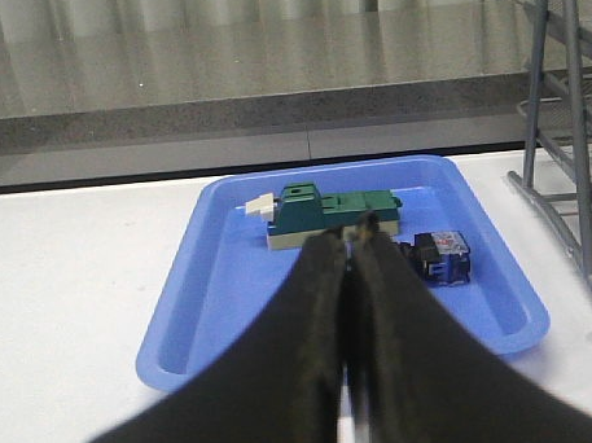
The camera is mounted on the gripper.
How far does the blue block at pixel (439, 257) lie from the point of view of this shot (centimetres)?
Measured from the camera, the blue block at pixel (439, 257) is 48.2 cm away.
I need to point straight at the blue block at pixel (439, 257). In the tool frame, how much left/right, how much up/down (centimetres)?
The in-plane displacement from the gripper axis to the blue block at pixel (439, 257) amounts to 7.6 cm to the right and 18.7 cm down.
